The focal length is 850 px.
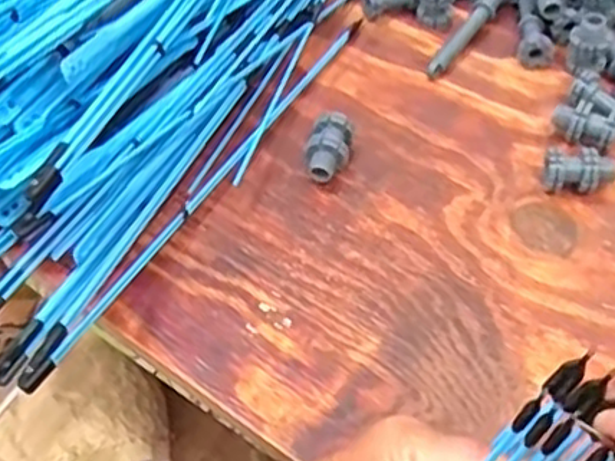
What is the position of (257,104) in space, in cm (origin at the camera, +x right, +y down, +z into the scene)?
(-3.0, -7.7, 52.1)

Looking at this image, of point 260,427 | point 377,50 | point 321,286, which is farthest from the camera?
point 377,50

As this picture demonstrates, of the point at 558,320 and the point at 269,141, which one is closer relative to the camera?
the point at 558,320

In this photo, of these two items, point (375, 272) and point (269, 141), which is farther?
point (269, 141)

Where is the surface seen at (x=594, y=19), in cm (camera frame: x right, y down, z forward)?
(17.2, -12.7, 50.8)

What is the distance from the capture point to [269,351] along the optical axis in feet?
1.369

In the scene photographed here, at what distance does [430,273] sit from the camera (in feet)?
1.443

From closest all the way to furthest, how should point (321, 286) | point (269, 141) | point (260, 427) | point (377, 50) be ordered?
point (260, 427) < point (321, 286) < point (269, 141) < point (377, 50)

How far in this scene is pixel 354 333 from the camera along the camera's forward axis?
421 mm

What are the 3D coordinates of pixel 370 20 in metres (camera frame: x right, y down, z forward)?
(0.042, -0.141, 0.572)

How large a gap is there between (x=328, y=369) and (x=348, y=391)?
0.015m

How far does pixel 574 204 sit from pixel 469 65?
0.127 m

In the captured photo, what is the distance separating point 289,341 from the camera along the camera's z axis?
41.9 centimetres

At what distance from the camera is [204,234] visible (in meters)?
0.467

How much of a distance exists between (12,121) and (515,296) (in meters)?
0.272

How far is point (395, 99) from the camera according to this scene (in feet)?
1.733

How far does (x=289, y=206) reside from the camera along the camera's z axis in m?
0.476

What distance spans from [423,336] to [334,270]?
0.060 meters

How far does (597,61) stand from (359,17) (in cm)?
15.8

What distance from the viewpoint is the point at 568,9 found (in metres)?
0.542

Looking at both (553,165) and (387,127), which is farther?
(387,127)

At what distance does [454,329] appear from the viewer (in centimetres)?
41.9
